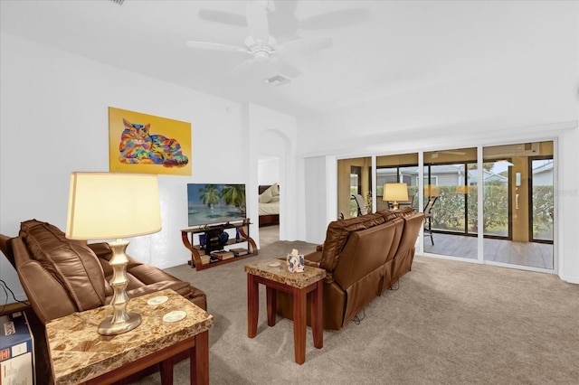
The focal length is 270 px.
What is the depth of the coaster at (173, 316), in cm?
123.3
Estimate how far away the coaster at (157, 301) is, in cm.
143.8
